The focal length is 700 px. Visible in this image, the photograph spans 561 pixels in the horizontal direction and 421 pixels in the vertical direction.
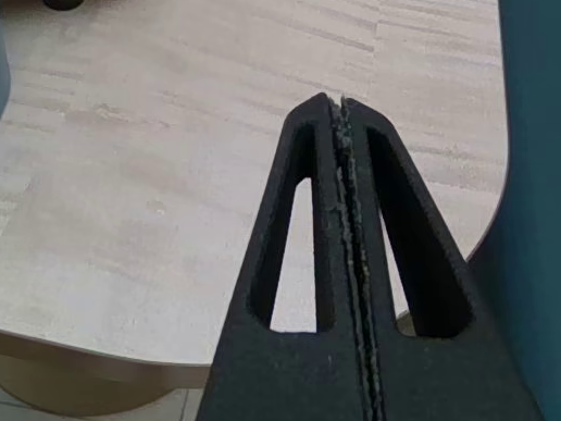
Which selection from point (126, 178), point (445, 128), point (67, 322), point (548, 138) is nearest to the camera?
point (67, 322)

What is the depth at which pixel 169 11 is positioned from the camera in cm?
35.6

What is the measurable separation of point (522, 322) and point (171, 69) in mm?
432

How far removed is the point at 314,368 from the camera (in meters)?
0.076

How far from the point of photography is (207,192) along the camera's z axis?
295 mm

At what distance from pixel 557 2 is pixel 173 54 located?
74.6 centimetres

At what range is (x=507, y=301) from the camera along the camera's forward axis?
64.6 centimetres

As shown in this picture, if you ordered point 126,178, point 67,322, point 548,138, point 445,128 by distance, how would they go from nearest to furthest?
1. point 67,322
2. point 126,178
3. point 445,128
4. point 548,138

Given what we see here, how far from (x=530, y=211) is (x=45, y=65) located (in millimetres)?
531

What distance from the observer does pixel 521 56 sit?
2.779 ft

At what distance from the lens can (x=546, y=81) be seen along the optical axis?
0.826 meters

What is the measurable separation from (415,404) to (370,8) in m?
0.341

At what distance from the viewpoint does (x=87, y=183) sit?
0.945 ft

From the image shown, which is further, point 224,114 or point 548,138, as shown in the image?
point 548,138

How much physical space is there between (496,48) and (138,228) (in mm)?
227

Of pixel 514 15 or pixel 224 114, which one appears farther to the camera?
pixel 514 15

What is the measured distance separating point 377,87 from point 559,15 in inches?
26.32

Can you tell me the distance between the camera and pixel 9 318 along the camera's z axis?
251mm

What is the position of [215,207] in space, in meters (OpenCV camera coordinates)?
(-0.026, -0.002, 0.291)

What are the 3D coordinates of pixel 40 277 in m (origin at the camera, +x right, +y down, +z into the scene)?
(-0.088, 0.025, 0.262)

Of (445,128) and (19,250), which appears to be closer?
(19,250)

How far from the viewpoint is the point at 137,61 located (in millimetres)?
333

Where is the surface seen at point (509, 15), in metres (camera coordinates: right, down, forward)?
(0.294, -0.250, 0.891)
